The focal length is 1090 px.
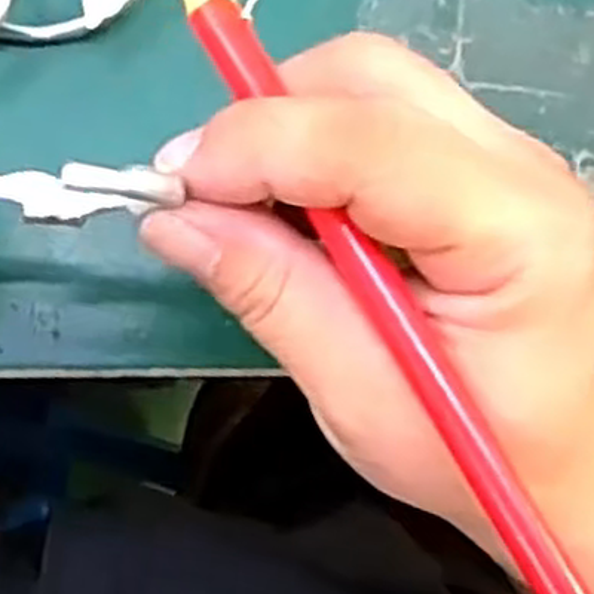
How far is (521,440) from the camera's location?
0.667 ft

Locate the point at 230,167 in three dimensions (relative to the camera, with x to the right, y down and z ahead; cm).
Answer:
(-1.1, -2.2, 19.1)

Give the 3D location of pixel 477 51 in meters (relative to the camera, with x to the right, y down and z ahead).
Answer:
(0.049, -0.066, 0.300)

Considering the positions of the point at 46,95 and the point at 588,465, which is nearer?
the point at 588,465

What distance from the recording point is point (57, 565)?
0.277m

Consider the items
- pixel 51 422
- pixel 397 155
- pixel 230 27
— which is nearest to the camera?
pixel 397 155

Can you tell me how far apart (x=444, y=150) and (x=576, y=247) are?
0.097 ft

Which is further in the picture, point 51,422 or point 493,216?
point 51,422

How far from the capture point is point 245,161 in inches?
7.46

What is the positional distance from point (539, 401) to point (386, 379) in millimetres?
29

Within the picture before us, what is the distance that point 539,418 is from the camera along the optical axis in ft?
0.674

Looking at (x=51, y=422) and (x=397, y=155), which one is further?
(x=51, y=422)

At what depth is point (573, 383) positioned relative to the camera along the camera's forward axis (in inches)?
8.23

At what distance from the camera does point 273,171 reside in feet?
0.618

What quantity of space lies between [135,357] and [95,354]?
0.034 feet

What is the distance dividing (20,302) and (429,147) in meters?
0.135

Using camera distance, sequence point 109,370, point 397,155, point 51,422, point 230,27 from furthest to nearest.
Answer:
point 51,422
point 109,370
point 230,27
point 397,155

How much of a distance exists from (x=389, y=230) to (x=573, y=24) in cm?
14.4

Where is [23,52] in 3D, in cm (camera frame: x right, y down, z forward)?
(-7.0, -6.2, 28.1)

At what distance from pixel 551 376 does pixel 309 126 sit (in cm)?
6.5

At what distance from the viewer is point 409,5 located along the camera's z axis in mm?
298

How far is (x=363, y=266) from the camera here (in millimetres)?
198

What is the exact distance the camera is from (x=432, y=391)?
0.649 ft
